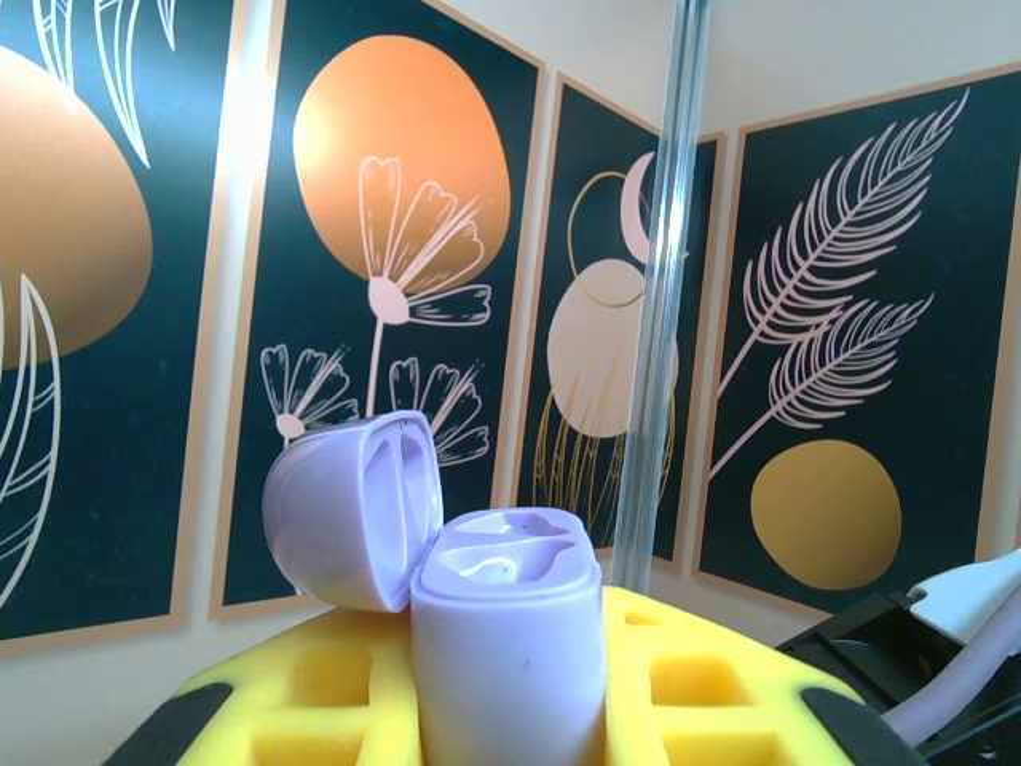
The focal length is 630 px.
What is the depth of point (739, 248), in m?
0.862
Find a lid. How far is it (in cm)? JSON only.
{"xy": [353, 498], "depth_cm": 7.3}
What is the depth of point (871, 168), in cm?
74.3
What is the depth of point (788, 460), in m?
0.795
